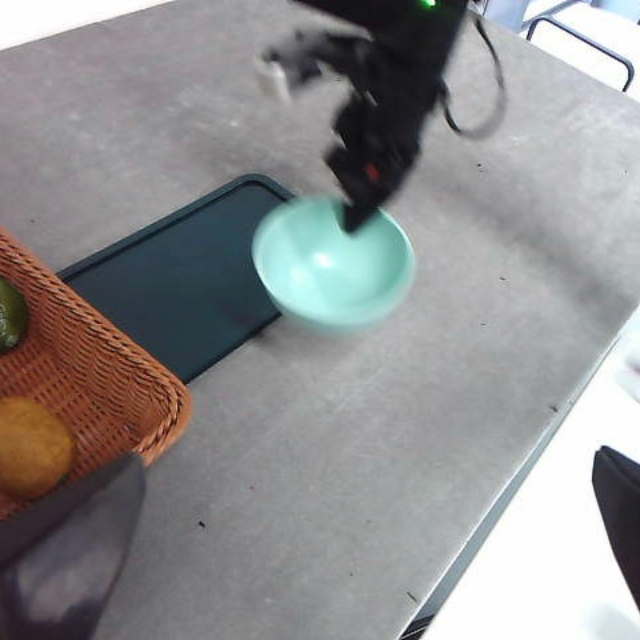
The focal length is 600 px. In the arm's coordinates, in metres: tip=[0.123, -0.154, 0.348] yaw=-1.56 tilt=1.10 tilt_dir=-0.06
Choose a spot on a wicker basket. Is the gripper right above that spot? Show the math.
Wicker basket: at (108, 387)
Where the gripper would land: below the picture
Offset right in the picture ~ -0.164 m
Offset up in the picture ~ 0.211 m
Picture right, in the arm's axes = (cos(yaw), sin(yaw)) = (cos(-1.56), sin(-1.56)) = (0.011, -1.000)
Picture up, in the arm's axes = (-sin(yaw), cos(yaw)) = (1.000, 0.011)
Move = offset right * picture right + offset up * picture up = -0.164 * (0.011, -1.000) + 0.211 * (1.000, 0.011) = (0.209, 0.166) m
Goal = tip + move = (0.123, -0.154) + (0.209, 0.166) = (0.332, 0.012) m
Distance to move = sqrt(0.209**2 + 0.166**2) = 0.267 m
Lined up (within 0.02 m)? 0.267 >= 0.02, so no
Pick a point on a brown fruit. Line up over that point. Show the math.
Brown fruit: at (19, 446)
Where the gripper would land: below the picture
Offset right in the picture ~ -0.196 m
Offset up in the picture ~ 0.144 m
Picture right, in the arm's axes = (cos(yaw), sin(yaw)) = (cos(-1.56), sin(-1.56)) = (0.011, -1.000)
Picture up, in the arm's axes = (-sin(yaw), cos(yaw)) = (1.000, 0.011)
Move = offset right * picture right + offset up * picture up = -0.196 * (0.011, -1.000) + 0.144 * (1.000, 0.011) = (0.142, 0.198) m
Goal = tip + move = (0.123, -0.154) + (0.142, 0.198) = (0.265, 0.044) m
Distance to move = sqrt(0.142**2 + 0.198**2) = 0.244 m
Lined up already (within 0.02 m)? 0.244 >= 0.02, so no
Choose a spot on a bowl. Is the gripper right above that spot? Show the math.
Bowl: at (334, 260)
Where the gripper would land: below the picture
Offset right in the picture ~ -0.001 m
Offset up in the picture ~ 0.341 m
Picture right, in the arm's axes = (cos(yaw), sin(yaw)) = (cos(-1.56), sin(-1.56)) = (0.011, -1.000)
Picture up, in the arm's axes = (-sin(yaw), cos(yaw)) = (1.000, 0.011)
Move = offset right * picture right + offset up * picture up = -0.001 * (0.011, -1.000) + 0.341 * (1.000, 0.011) = (0.341, 0.005) m
Goal = tip + move = (0.123, -0.154) + (0.341, 0.005) = (0.464, -0.149) m
Distance to move = sqrt(0.341**2 + 0.005**2) = 0.341 m
Lined up (within 0.02 m)? 0.341 >= 0.02, so no
